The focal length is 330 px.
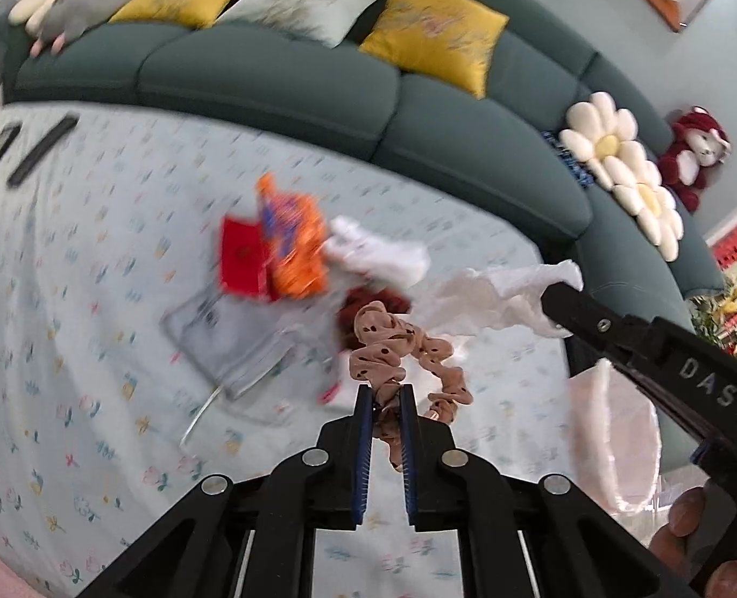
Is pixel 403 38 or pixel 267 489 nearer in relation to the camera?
pixel 267 489

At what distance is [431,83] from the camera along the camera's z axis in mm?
867

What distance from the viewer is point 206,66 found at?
60.4 centimetres

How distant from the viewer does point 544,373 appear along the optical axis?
0.37 m

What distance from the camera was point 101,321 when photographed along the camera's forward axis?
0.22m

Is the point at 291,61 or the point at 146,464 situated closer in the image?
the point at 146,464

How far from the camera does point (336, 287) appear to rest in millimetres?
329

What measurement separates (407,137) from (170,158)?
57.6 centimetres

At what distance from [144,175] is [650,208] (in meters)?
1.65

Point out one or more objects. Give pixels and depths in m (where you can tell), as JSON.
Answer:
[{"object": "grey drawstring pouch", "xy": [223, 335], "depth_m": 0.260}, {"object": "peach dotted scrunchie", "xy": [395, 348], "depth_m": 0.133}, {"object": "red packet", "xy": [242, 257], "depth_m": 0.296}, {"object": "floral-clothed table", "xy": [89, 389]}]

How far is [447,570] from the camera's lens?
0.21 metres

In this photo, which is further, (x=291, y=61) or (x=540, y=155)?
(x=540, y=155)

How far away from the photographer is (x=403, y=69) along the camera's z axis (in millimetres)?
897

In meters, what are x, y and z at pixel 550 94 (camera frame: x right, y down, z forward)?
(0.739, -0.859, 1.028)

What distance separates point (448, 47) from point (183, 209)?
1.00m

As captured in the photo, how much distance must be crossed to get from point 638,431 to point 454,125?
82.1 centimetres

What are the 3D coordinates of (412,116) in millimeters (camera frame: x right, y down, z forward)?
(106, -459, 738)

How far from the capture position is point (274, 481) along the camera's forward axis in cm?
6.7
